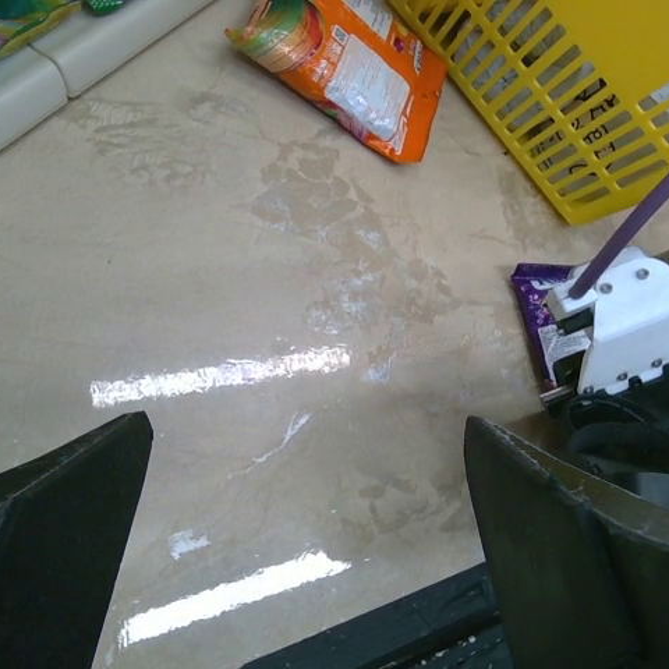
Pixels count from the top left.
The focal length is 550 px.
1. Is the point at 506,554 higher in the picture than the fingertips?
no
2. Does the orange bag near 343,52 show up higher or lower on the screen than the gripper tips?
higher
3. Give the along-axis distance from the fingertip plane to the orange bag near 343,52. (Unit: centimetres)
33.0
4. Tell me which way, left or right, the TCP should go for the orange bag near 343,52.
right
